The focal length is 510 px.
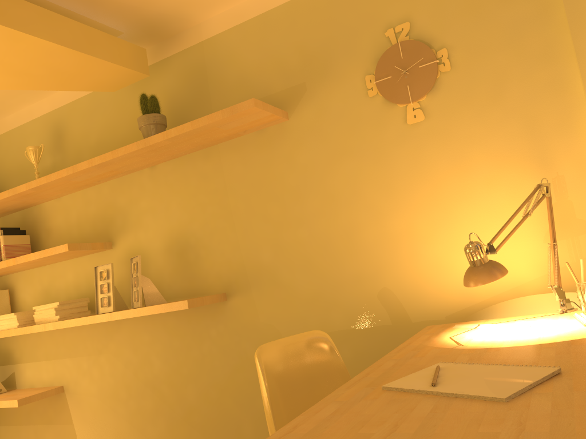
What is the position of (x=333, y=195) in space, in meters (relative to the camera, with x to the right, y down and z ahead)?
(0.19, -0.11, 2.31)

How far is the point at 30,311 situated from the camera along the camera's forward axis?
119 inches

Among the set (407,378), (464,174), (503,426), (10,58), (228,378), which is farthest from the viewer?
(228,378)

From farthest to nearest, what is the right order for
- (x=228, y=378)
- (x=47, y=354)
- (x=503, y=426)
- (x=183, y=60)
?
(x=47, y=354) → (x=183, y=60) → (x=228, y=378) → (x=503, y=426)

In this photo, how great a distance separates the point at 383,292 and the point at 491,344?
2.62 ft

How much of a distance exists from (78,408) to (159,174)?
1538 millimetres

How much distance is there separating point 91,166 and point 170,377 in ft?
3.94

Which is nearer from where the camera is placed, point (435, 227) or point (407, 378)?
point (407, 378)

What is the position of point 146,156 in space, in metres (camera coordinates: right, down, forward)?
(-0.76, -0.32, 2.63)

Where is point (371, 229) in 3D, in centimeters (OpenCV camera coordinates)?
(34, 4, 222)

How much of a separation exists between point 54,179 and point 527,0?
2.43 meters

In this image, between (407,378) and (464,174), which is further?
(464,174)

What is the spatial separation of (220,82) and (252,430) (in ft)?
5.79

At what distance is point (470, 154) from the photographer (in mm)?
2029

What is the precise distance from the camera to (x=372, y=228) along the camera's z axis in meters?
2.22

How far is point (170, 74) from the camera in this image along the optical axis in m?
2.78

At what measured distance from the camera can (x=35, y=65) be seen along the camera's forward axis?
2338mm

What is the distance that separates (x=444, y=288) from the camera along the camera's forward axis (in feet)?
6.79

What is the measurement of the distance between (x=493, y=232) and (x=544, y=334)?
2.06ft

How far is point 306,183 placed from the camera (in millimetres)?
2376

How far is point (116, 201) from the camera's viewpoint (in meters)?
2.96

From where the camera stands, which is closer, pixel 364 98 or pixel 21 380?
pixel 364 98

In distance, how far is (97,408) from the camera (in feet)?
9.86
